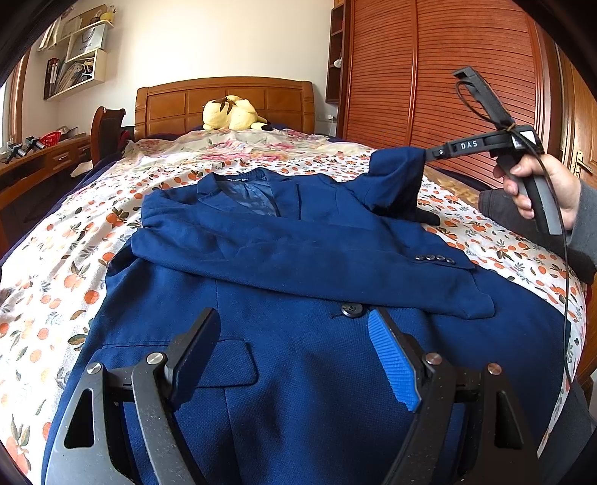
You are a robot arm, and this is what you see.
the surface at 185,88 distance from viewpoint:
129.4 centimeters.
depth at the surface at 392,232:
31.7 centimeters.
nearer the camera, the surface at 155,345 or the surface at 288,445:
The surface at 288,445.
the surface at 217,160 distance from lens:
76.7 centimeters.
